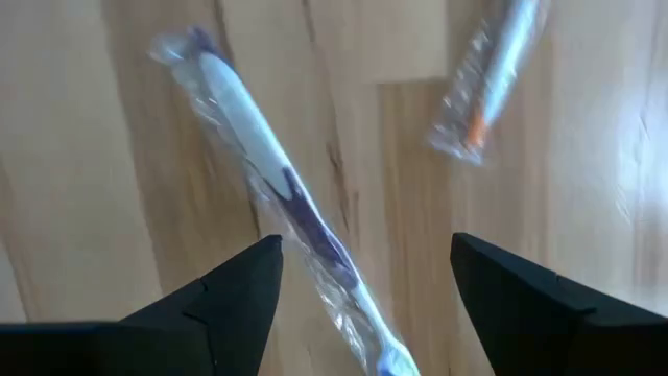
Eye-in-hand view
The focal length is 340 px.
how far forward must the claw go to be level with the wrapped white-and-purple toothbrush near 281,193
3.3 centimetres
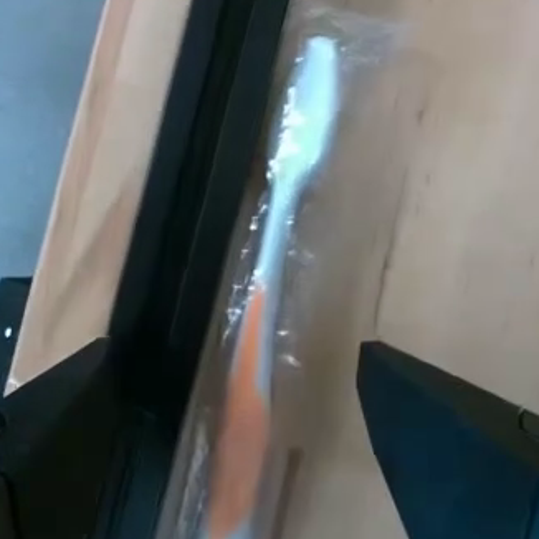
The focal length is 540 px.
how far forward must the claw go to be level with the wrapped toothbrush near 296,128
2.8 centimetres
